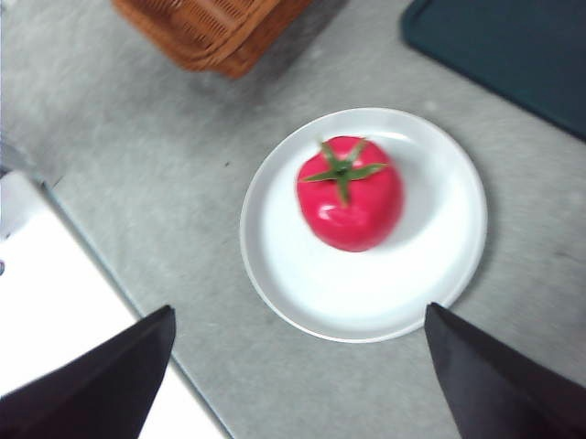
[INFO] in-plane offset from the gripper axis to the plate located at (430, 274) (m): 0.093 to the right, then 0.073 down
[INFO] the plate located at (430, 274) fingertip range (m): 0.198
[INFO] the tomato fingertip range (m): 0.164
